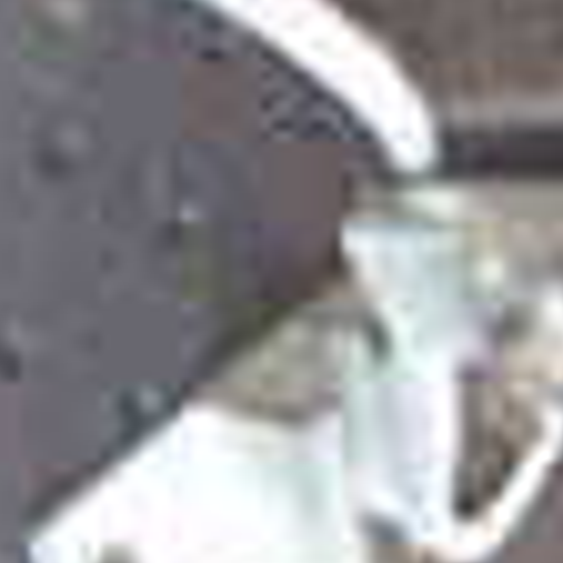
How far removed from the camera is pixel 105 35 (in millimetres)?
160

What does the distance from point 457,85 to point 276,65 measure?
5.3cm

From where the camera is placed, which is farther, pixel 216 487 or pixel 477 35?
pixel 477 35

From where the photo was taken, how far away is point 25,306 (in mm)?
152

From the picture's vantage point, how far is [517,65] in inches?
9.25

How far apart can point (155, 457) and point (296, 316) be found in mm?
34

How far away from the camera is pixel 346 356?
0.173 metres

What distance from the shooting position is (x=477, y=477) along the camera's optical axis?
22.3cm

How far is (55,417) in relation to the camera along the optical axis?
15.6cm

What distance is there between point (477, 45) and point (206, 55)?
0.248ft

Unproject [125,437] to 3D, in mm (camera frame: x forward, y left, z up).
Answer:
(166, 25, -19)

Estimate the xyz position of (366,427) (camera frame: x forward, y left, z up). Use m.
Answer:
(0.175, -0.014, -0.018)

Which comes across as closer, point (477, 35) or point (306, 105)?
point (306, 105)

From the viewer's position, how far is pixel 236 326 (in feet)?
0.589

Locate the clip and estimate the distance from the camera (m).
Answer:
[296, 497], 0.162 m

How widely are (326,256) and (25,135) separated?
6.4 cm

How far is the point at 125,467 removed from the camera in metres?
0.162
